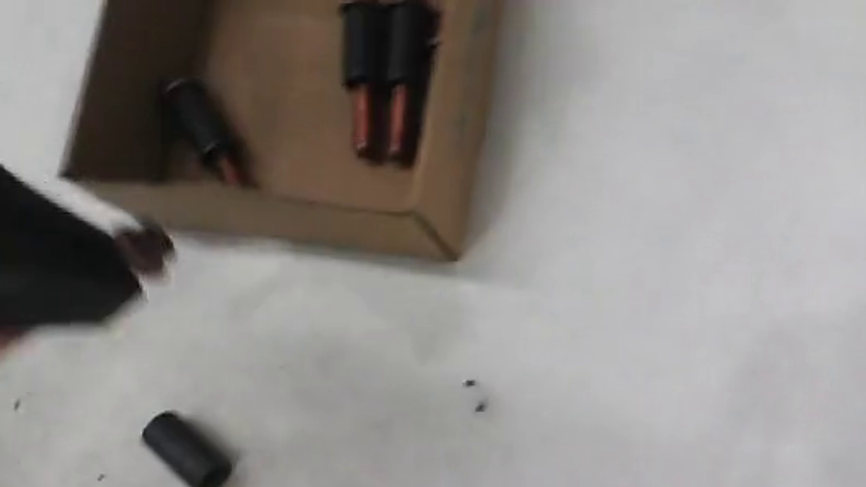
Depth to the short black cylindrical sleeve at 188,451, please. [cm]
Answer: 31.9cm
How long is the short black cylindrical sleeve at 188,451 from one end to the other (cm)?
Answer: 4.0cm
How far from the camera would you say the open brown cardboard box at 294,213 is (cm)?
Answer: 29.3cm
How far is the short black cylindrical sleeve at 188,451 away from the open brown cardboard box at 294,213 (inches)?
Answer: 4.2in
